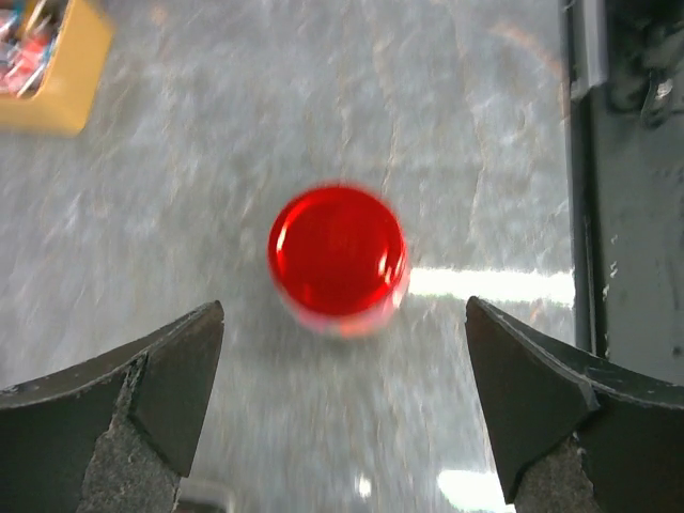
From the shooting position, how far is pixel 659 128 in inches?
12.77

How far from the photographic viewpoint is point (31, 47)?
1.224 feet

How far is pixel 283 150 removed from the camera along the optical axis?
0.35 metres

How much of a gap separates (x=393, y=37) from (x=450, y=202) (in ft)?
0.52

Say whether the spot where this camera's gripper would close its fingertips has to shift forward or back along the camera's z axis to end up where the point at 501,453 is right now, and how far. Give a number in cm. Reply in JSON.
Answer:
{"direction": "back", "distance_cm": 3.5}

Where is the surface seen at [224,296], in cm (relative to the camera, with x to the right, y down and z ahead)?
(-9.4, 2.9, 32.1)

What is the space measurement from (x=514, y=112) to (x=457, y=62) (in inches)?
2.58

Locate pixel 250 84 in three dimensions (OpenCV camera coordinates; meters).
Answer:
(-0.085, -0.151, 0.364)

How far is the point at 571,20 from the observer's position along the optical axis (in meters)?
0.36

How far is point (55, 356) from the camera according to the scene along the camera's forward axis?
1.047 ft

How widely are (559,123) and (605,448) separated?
1.072ft

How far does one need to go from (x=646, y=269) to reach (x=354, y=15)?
1.042ft

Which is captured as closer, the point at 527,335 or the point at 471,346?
the point at 527,335

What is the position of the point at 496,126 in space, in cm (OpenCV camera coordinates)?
(12.0, -10.6, 33.8)

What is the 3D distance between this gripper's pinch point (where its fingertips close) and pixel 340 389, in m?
0.17

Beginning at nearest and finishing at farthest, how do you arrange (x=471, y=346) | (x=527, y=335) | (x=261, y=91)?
1. (x=527, y=335)
2. (x=471, y=346)
3. (x=261, y=91)

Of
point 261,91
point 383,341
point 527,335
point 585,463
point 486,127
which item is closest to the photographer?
point 585,463

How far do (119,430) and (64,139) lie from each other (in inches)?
14.80

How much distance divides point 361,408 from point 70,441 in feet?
0.80

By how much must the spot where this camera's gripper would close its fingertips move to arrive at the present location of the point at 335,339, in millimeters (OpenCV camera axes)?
(-8, 41, 158)

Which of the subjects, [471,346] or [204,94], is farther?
[204,94]

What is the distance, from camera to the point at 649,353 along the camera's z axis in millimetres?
288

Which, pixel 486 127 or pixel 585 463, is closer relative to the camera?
pixel 585 463

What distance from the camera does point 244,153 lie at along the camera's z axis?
0.35 metres

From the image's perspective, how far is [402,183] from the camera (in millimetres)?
332

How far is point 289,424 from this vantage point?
0.968 ft

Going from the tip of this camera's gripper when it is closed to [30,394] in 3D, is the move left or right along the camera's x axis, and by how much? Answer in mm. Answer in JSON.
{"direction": "left", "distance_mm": 52}
